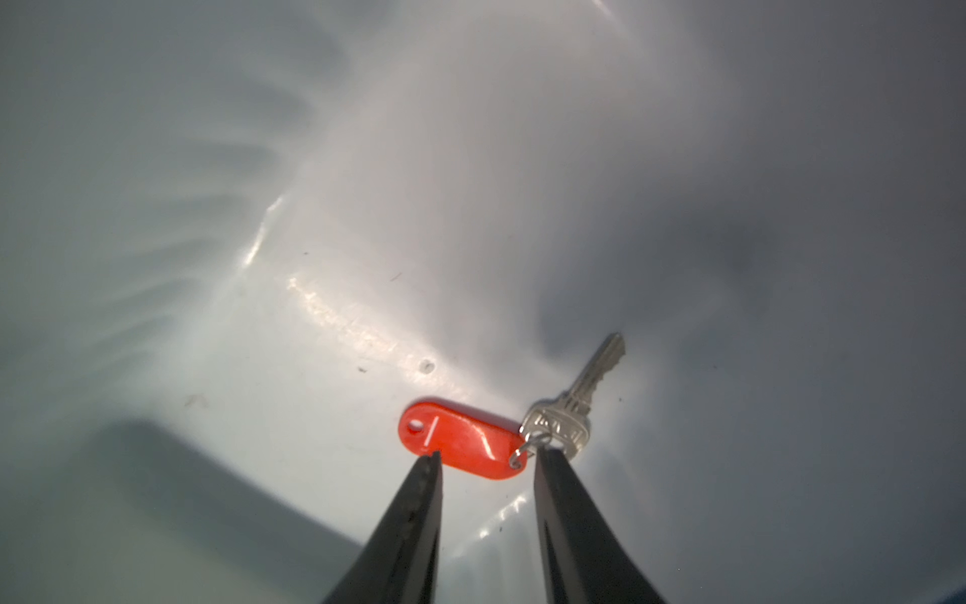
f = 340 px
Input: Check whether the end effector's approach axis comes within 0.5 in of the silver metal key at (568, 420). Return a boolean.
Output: False
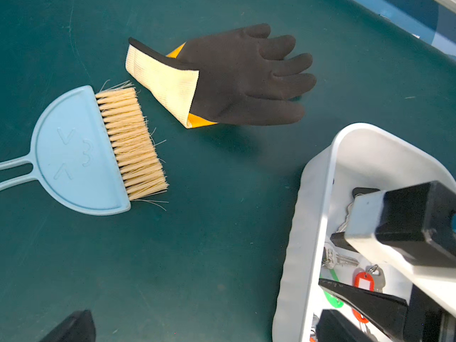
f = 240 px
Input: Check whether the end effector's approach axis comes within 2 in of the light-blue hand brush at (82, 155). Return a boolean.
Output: False
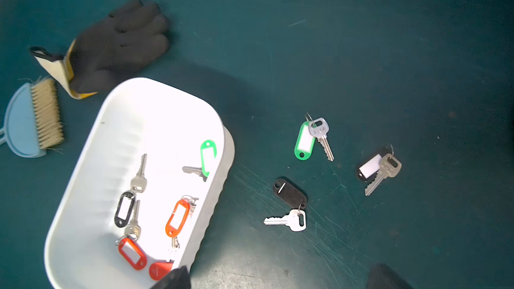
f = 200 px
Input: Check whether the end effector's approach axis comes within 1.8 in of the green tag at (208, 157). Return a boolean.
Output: False
